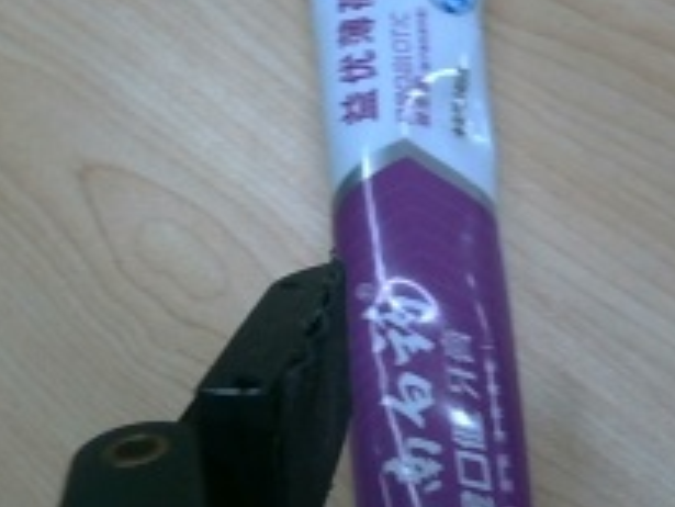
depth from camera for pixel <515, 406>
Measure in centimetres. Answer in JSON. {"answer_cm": 13.4}
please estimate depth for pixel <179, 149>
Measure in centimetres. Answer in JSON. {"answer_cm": 17.6}
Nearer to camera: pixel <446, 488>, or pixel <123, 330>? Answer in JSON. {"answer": "pixel <446, 488>"}
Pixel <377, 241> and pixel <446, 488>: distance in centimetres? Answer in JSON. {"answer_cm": 4.9}
